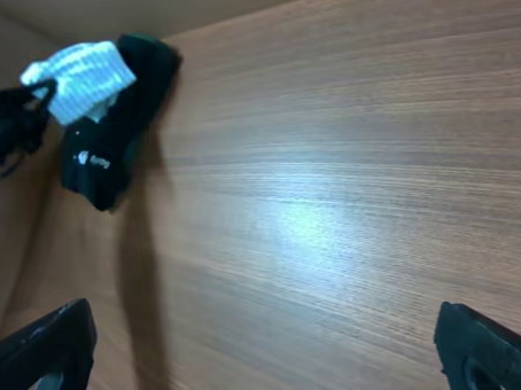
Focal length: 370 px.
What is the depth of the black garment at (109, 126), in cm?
62.2
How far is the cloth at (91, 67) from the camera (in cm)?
55.7
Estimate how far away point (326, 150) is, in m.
0.412
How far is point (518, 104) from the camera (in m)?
0.312
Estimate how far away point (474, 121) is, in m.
0.329
